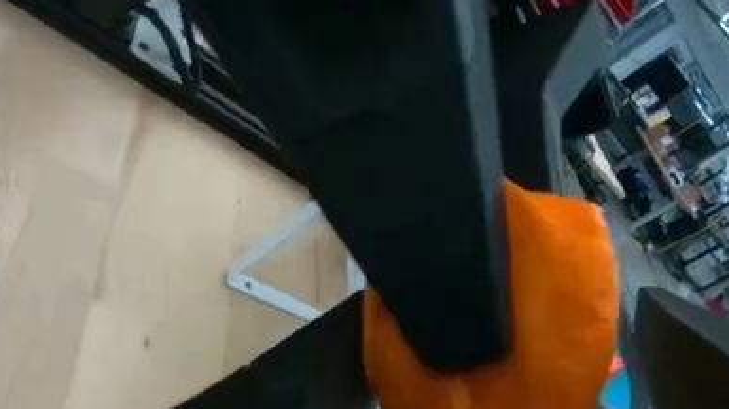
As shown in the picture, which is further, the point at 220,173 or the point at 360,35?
the point at 220,173

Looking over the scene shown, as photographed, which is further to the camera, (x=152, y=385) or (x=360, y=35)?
(x=152, y=385)

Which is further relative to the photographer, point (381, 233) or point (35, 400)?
point (35, 400)

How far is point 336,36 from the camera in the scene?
83mm

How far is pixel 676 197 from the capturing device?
4811 millimetres

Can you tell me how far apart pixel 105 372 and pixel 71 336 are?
2.7cm

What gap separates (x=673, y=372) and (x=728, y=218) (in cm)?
556.1

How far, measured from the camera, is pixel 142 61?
503mm

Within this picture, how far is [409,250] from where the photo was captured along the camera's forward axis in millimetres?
77

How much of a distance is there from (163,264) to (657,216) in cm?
516.2

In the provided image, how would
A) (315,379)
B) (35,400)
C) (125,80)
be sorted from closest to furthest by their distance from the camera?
(315,379) < (35,400) < (125,80)

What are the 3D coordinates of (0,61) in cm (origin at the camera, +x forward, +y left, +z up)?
(42.6, 23.1, 9.2)

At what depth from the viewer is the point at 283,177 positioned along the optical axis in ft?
1.97

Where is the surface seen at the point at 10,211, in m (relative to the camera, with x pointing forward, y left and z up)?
(0.373, 0.198, -0.004)

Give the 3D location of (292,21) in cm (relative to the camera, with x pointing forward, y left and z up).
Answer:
(8.6, 1.0, 2.5)

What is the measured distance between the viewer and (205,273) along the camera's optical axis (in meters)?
0.46

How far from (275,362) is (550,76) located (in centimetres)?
7.4

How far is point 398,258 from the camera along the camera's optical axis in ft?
0.25

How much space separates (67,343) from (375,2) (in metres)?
0.33

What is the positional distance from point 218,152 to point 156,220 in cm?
11.1

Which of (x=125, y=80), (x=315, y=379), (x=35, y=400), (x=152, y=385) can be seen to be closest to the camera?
(x=315, y=379)

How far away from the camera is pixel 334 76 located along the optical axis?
0.08 metres

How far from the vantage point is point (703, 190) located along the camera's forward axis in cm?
479.0
